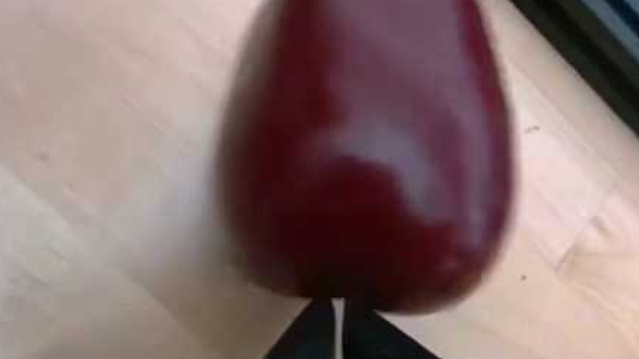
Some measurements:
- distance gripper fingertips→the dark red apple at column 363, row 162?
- 0.037 meters
